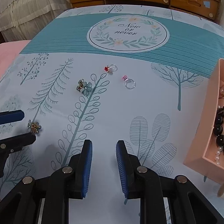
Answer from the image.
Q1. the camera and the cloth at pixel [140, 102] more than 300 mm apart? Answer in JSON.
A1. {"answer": false}

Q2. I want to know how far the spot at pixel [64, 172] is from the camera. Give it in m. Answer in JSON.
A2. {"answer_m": 0.073}

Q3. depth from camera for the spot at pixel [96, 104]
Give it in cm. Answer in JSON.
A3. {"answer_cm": 19.1}

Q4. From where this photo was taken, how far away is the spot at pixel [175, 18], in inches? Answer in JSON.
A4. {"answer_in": 11.9}

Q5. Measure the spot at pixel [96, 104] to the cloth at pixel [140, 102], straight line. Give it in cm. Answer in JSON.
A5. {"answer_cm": 6.4}

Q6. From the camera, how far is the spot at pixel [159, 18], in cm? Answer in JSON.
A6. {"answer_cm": 30.4}

